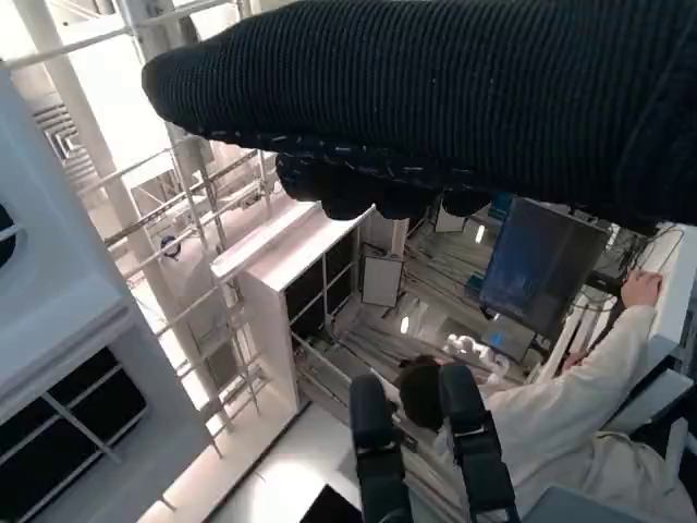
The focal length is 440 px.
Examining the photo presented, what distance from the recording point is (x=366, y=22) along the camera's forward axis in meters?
0.07

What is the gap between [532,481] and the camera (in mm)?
910

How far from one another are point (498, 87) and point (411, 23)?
0.056 ft

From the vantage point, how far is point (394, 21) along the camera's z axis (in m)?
0.07

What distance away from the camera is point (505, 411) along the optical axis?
2.888 feet

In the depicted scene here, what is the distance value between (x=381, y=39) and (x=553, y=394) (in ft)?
3.13

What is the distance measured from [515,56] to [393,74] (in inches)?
0.70

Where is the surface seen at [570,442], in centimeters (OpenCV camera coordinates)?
(46.0, 37.7, 89.9)

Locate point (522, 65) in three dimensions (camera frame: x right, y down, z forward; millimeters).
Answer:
(24, -27, 60)

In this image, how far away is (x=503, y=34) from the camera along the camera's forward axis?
6.1 centimetres

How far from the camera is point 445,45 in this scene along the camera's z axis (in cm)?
6.4

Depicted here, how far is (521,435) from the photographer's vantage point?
87.5cm

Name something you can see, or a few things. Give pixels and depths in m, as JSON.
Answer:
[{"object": "glove", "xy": [436, 98], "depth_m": 0.066}]

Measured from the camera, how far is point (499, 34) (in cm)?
6.1
